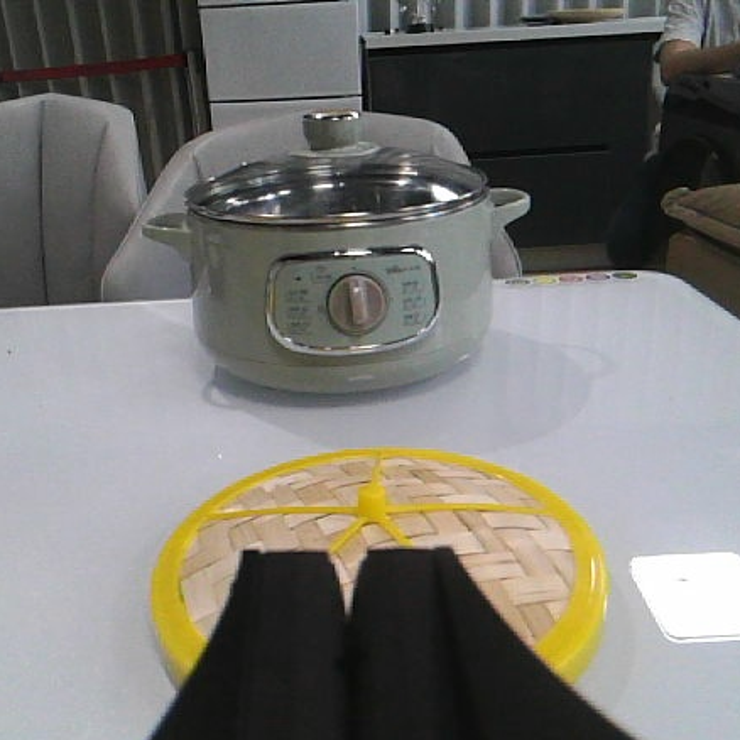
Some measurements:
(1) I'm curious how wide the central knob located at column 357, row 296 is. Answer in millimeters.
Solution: about 39mm
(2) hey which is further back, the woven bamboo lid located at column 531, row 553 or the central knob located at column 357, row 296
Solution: the central knob
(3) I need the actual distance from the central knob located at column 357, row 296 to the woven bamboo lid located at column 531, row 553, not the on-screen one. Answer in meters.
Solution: about 0.231m
